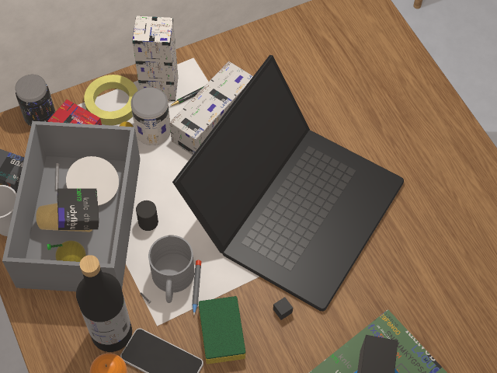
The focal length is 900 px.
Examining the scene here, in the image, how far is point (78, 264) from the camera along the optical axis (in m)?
1.61

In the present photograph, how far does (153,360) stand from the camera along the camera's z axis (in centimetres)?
163.6

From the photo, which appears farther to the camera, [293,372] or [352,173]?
[352,173]

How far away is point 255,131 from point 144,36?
0.29 meters

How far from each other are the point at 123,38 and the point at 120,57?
0.07 meters

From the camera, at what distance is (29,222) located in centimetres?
174.8

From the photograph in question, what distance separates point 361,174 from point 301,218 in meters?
0.16

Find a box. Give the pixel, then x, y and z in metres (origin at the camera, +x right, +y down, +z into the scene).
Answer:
[156,54], at (-0.183, -0.261, 1.794)

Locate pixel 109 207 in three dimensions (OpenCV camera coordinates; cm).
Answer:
(-27.7, 4.1, 179.7)

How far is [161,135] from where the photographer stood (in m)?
1.85

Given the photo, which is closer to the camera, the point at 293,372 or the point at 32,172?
the point at 293,372

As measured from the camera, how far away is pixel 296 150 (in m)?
1.86

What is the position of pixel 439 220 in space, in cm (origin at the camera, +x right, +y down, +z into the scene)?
(38.0, 6.7, 179.8)

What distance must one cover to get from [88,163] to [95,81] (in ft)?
0.72

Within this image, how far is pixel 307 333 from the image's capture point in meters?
1.68

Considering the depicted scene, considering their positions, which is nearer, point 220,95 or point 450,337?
point 450,337

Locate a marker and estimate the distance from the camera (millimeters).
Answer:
(196,285), 1707 millimeters

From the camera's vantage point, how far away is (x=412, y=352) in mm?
1632

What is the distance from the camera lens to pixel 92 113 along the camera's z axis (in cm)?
188.3
